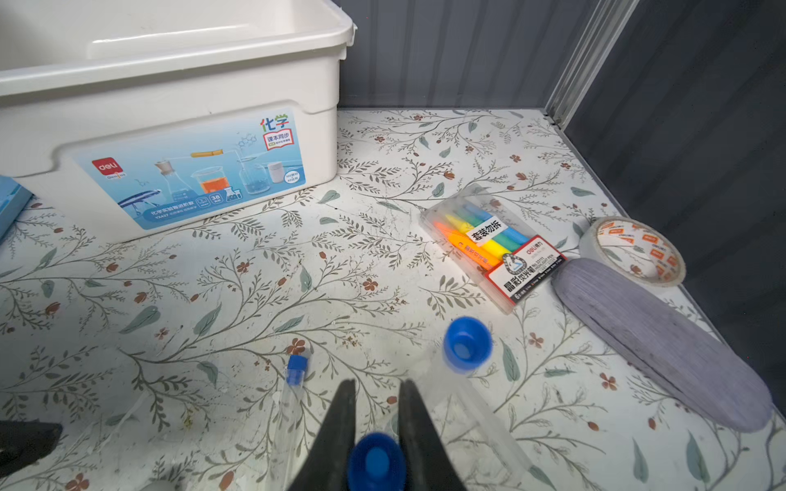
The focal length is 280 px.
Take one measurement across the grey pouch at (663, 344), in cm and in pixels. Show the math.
Physical size ≈ 5.8 cm
Edges: (644, 372), (683, 316)
Apparent size = sqrt((683 - 644)^2 + (372 - 316)^2) = 68 px
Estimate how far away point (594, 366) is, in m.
0.249
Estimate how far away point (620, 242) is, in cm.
33.5
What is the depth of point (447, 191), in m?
0.377
